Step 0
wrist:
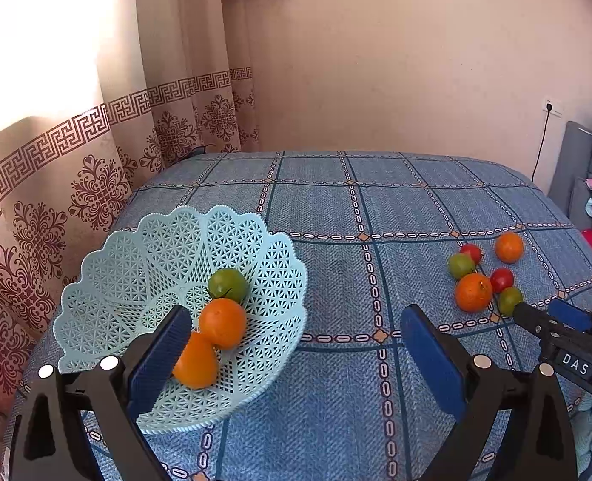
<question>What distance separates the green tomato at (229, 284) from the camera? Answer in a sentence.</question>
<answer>I'd estimate 20.9 centimeters.</answer>
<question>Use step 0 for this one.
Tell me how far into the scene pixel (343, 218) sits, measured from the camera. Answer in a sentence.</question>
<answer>I'd say 32.4 centimeters.</answer>
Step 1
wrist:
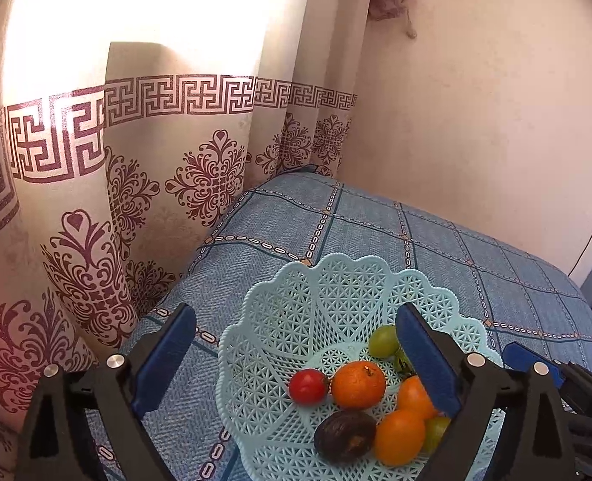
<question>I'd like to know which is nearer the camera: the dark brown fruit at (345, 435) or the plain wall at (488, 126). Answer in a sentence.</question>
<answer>The dark brown fruit sits closer.</answer>
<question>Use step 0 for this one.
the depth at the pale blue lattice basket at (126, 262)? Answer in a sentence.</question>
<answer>Its depth is about 22.7 centimeters.</answer>
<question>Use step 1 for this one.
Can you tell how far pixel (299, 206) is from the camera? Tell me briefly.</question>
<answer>Depth: 39.0 centimeters.</answer>
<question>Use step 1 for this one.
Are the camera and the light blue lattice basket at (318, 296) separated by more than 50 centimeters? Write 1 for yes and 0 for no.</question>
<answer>0</answer>
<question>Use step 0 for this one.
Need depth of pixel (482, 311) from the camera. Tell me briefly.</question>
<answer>20.3 centimeters or so.</answer>
